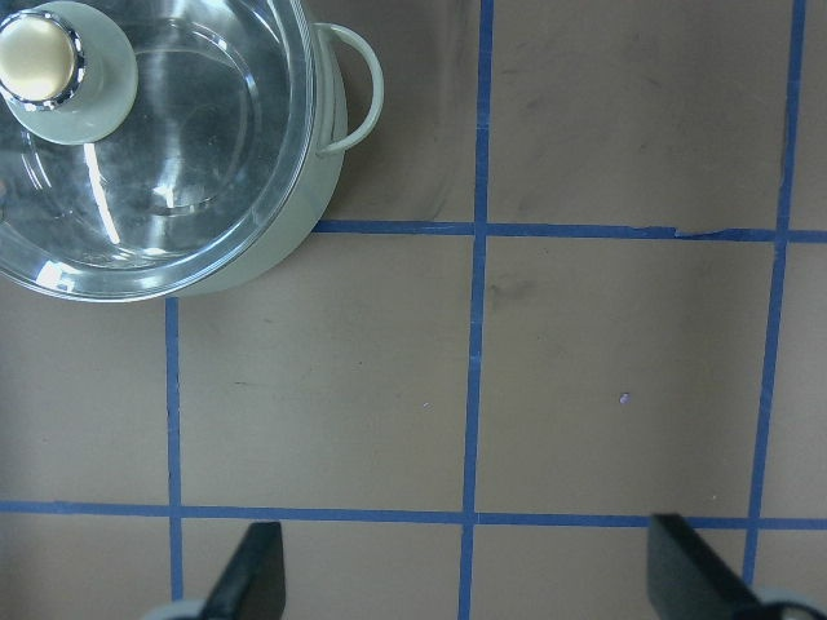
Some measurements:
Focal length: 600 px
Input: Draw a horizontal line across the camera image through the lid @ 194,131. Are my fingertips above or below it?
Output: below
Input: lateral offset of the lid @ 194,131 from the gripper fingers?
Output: 15.1 centimetres left
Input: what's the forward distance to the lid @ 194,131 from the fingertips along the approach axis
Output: approx. 22.8 centimetres
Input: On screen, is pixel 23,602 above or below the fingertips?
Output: below
